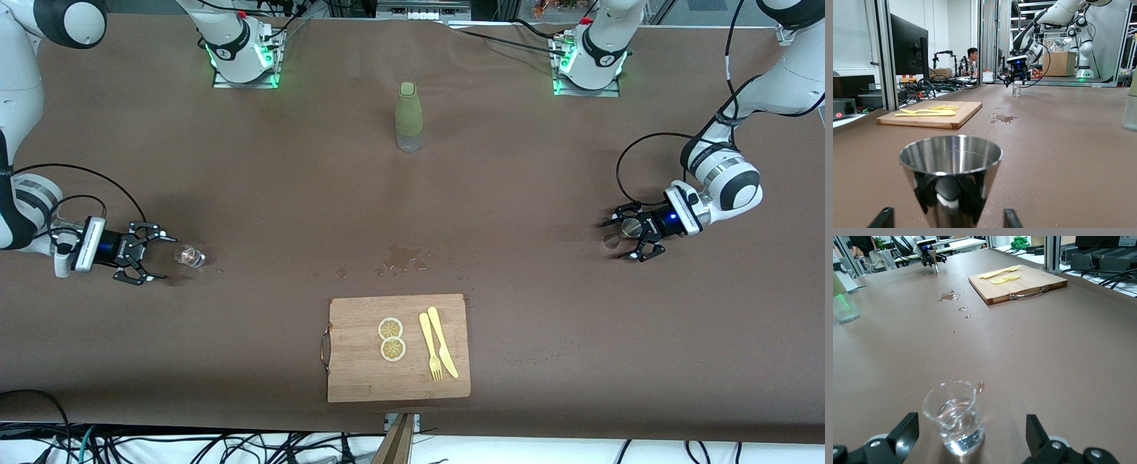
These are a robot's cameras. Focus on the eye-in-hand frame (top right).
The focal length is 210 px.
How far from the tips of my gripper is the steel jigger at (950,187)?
around 89 mm

